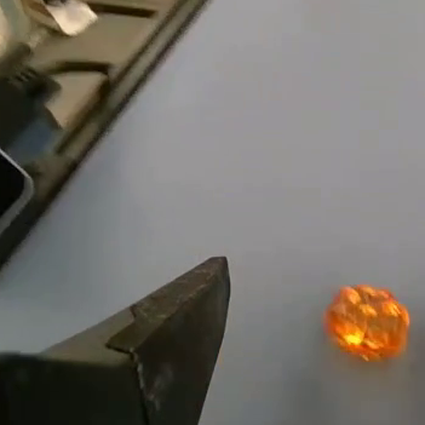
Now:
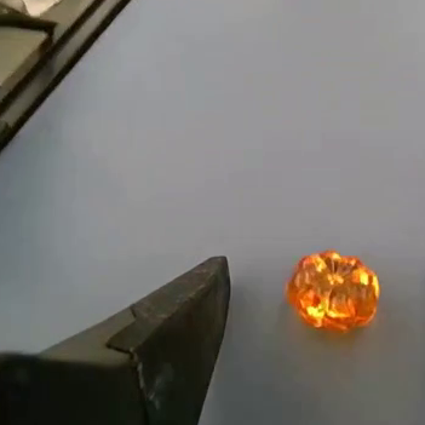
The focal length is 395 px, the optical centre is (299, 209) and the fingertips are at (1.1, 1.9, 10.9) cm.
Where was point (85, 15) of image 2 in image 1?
[139, 54]
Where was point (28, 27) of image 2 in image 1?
[87, 69]
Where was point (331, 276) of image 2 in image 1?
[364, 307]
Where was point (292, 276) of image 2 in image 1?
[329, 307]
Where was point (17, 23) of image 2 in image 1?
[80, 67]
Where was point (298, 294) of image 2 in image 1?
[335, 323]
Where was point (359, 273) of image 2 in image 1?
[388, 304]
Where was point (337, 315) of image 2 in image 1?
[372, 344]
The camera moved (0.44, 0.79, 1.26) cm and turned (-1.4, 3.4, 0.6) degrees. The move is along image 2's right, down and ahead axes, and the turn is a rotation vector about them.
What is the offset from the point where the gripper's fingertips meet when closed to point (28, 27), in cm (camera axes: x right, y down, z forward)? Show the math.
Same point in image 1: (87, 69)
Lens distortion: small
Without the rotation = (87, 69) rotated by (1.4, -3.4, -0.6) degrees = (52, 55)
Parallax in y = 55 − 27 = 28 px
Pixels from centre = 55 − 209 = -154 px
Depth = (focal length × move down − pixels from centre × move ahead) ÷ parallax = (395 × 0.79 − (-154) × 1.26) ÷ 28 = (312.05 − (-194.04)) ÷ 28 = 506.09 ÷ 28 = 18.1 cm
Right of the camera ≈ -12.6 cm
Down from the camera ≈ -8.5 cm
From the fingertips = (right, down, depth) − fingertips = (-12.6, -8.5, 18.1) − (1.1, 1.9, 10.9) = (-13.7, -10.4, 7.2) cm
Would the fingertips close on that exact spot? no
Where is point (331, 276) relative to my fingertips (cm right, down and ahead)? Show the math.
Same point in image 1: (364, 307)
Lens distortion: small
Without the rotation = (364, 307) rotated by (1.4, -3.4, -0.6) degrees = (341, 296)
Parallax in y = 296 − 276 = 20 px
Pixels from centre = 296 − 209 = 87 px
Depth = (focal length × move down − pixels from centre × move ahead) ÷ parallax = (395 × 0.79 − 87 × 1.26) ÷ 20 = (312.05 − 109.62) ÷ 20 = 202.43 ÷ 20 = 10.1 cm
Right of the camera = (x − centre x) × depth ÷ focal length = (331 − 299) × 10.1 ÷ 395 = 0.8 cm
Down from the camera = (y − centre y) × depth ÷ focal length = (276 − 209) × 10.1 ÷ 395 = 1.7 cm
From the fingertips = (right, down, depth) − fingertips = (0.8, 1.7, 10.1) − (1.1, 1.9, 10.9) = (-0.3, -0.2, -0.8) cm
Would the fingertips close on that exact spot? yes
